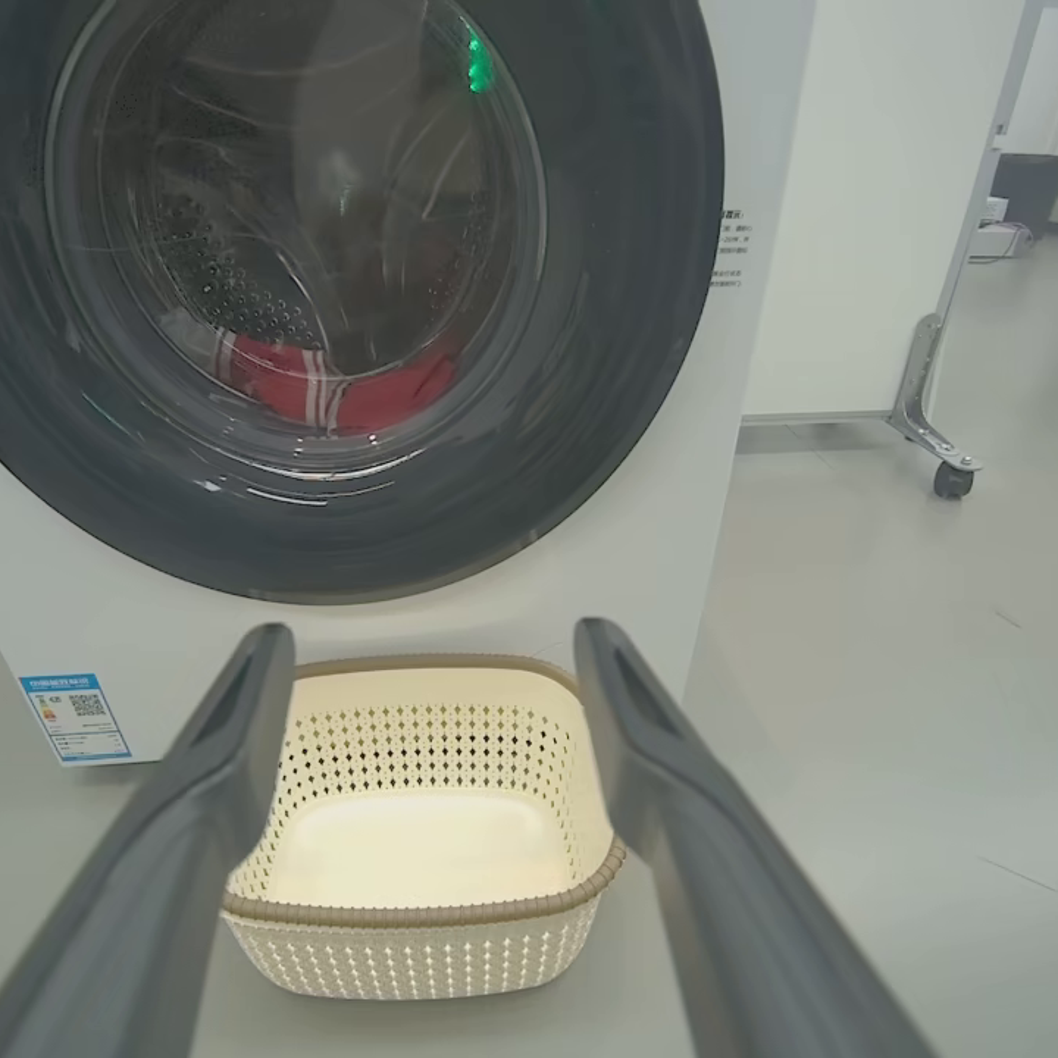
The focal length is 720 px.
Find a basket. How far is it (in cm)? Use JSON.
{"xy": [418, 883], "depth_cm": 56.7}
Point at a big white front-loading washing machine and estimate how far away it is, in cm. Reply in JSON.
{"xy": [294, 266], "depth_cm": 51.2}
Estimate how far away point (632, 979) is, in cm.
50.6
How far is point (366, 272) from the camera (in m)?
0.506
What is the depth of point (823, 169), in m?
0.959
